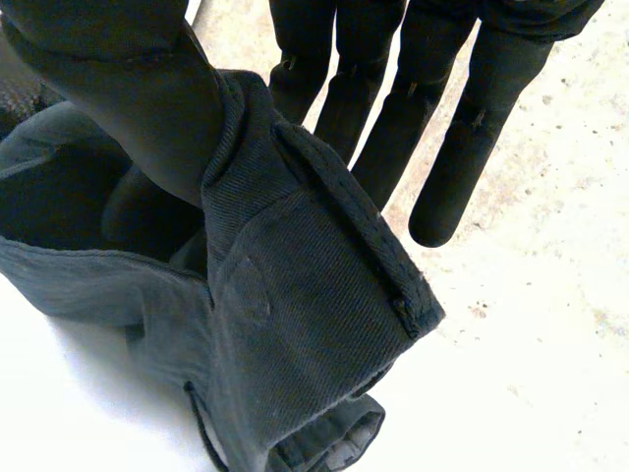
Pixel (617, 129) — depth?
About 47.2 centimetres.
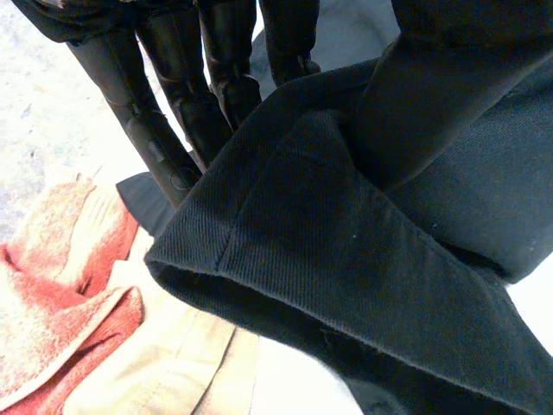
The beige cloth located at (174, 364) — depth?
About 23.3 centimetres.
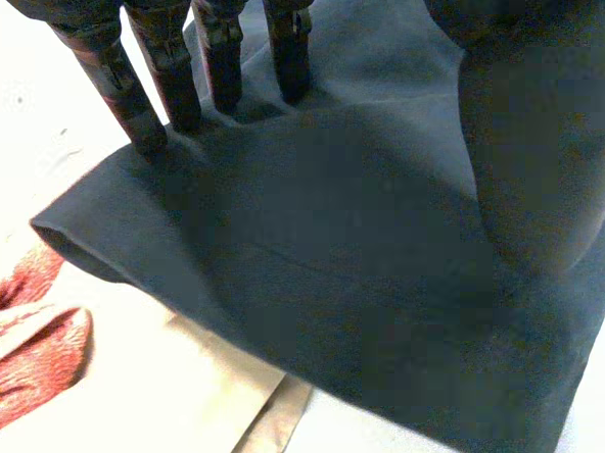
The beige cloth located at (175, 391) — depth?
About 14.4 centimetres.
